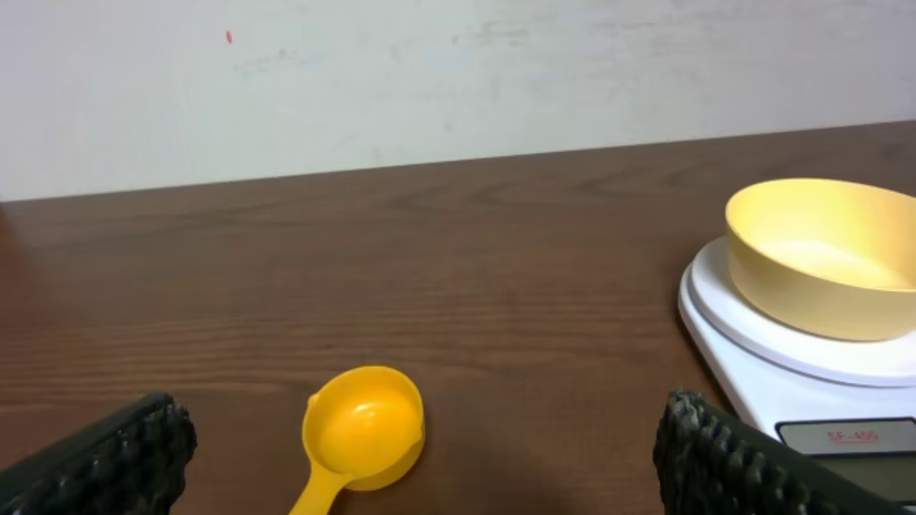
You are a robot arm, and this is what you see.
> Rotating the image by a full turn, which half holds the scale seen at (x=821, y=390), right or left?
Right
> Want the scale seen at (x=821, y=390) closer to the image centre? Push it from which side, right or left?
Right
